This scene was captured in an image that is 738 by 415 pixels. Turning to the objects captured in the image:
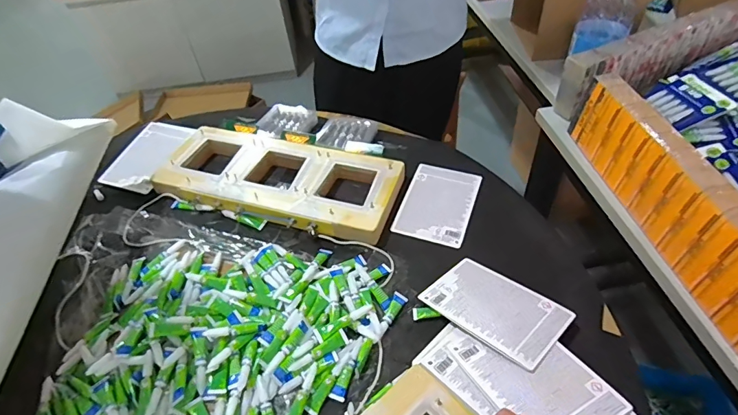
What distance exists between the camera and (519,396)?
47.8 centimetres

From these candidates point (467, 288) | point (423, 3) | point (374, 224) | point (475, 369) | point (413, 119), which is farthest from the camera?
point (413, 119)

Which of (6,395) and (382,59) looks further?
(382,59)

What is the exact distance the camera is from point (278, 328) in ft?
1.851

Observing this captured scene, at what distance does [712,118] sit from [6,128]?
3.460 feet

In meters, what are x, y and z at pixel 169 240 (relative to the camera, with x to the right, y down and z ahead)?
(-0.327, 0.055, 0.713)

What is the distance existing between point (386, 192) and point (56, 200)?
45.8 centimetres

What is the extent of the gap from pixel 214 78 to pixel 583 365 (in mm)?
2378

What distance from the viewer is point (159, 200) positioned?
0.781 metres

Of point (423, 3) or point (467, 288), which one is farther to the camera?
point (423, 3)

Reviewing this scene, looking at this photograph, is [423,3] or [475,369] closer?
[475,369]

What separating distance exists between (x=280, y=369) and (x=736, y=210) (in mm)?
590

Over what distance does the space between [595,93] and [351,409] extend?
64.7 cm

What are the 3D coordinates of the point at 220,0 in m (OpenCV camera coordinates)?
(-0.744, -1.036, 2.175)

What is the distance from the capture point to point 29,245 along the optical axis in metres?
0.517

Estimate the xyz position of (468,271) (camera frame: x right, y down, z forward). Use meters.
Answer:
(0.145, 0.094, 0.634)

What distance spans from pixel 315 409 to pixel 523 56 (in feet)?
3.031

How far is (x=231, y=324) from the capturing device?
0.561 metres

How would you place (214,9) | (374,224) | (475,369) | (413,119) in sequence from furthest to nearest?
1. (214,9)
2. (413,119)
3. (374,224)
4. (475,369)

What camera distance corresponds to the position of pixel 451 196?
746 millimetres

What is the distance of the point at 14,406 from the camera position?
543mm

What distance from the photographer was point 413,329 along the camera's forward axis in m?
0.583

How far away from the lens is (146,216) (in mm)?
755
